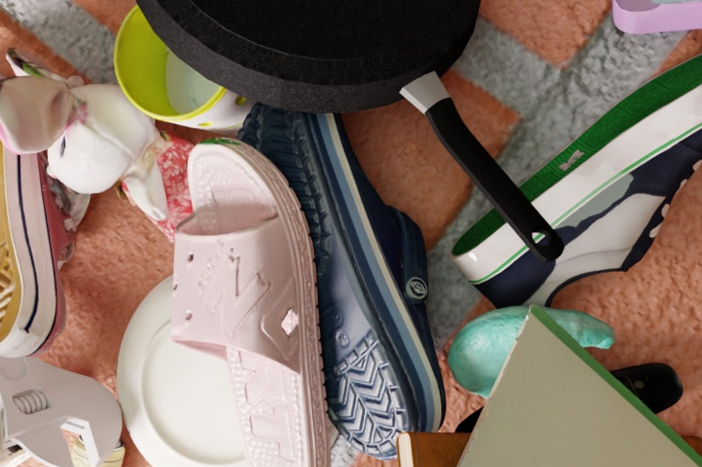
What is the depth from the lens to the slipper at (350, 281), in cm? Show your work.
Opposite edges: (274, 107), (389, 459)
True size parallel to the image plane ~ 24.7 cm
Apparent size = sqrt((389 - 274)**2 + (459 - 107)**2) = 370 px
Focal length ~ 880 px
Distance from the camera = focal length * true size / apparent size = 880 * 24.7 / 370 = 58.7 cm
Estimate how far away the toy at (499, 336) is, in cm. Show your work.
Opposite edges: (455, 381), (603, 322)
True size parallel to the image plane ~ 10.1 cm
Apparent size = sqrt((603 - 455)**2 + (381 - 322)**2) = 159 px
Distance from the camera = focal length * true size / apparent size = 880 * 10.1 / 159 = 55.9 cm
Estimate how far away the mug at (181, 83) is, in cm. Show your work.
Opposite edges: (119, 28), (241, 128)
True size parallel to the image plane ~ 10.7 cm
Apparent size = sqrt((241 - 119)**2 + (128 - 28)**2) = 158 px
Distance from the camera = focal length * true size / apparent size = 880 * 10.7 / 158 = 59.6 cm
